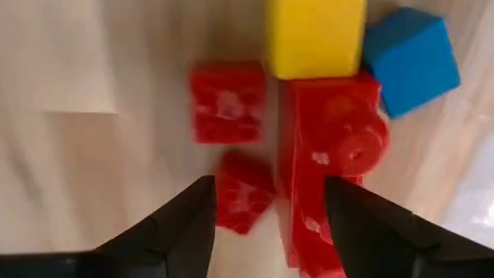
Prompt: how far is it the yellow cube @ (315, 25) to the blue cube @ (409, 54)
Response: Best guess: 0.038m.

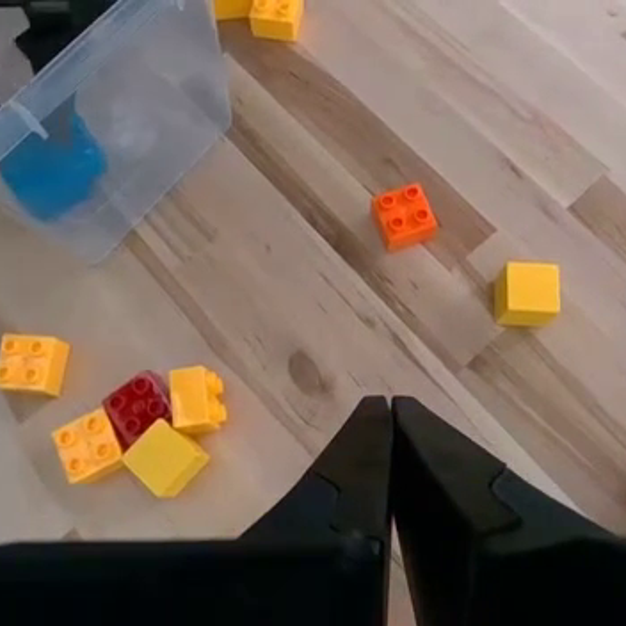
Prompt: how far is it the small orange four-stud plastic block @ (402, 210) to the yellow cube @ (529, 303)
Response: Best guess: 0.095m.

